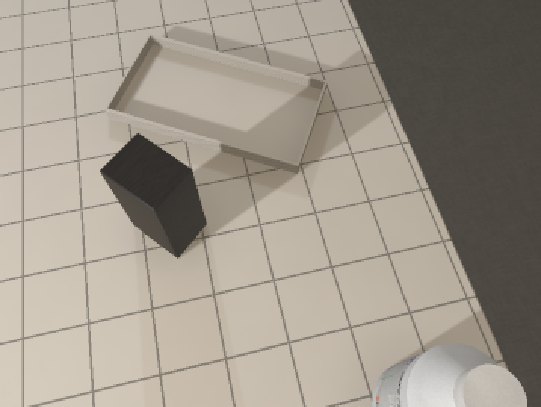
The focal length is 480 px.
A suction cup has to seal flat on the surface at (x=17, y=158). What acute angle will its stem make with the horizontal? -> 90 deg
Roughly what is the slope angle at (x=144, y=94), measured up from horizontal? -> 0 deg
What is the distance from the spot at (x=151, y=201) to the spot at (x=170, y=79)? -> 204 millimeters
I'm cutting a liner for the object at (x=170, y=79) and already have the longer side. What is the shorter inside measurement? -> 94 millimeters
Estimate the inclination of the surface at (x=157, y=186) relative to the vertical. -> 90 deg
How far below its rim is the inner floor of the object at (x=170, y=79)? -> 13 millimeters
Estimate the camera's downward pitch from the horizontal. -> 66 deg
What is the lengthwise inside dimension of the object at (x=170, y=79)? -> 183 millimeters
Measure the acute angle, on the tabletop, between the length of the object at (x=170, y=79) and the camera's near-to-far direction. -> 74 deg
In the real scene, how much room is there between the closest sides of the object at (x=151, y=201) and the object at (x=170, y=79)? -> 56 millimeters
